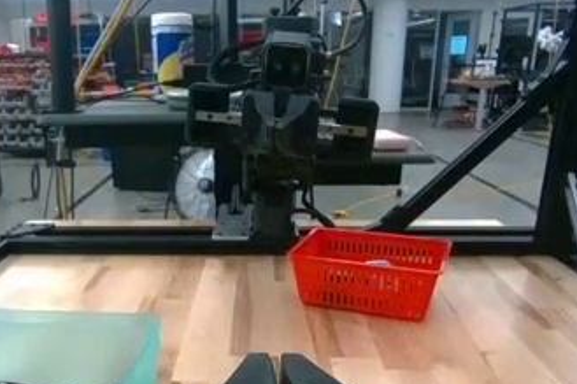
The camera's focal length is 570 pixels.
**Taking the red basket at pixel (349, 283) as the fixed target, in which direction, right or left, must the teal bin at pixel (85, 353) travel within the frame?**
Right

**Is the width of the red basket at pixel (349, 283) too great for fingers that open to 400 mm?**
No

**which way does the red basket at pixel (349, 283) move in the image to get to the teal bin at pixel (85, 353), up or down?**
Down

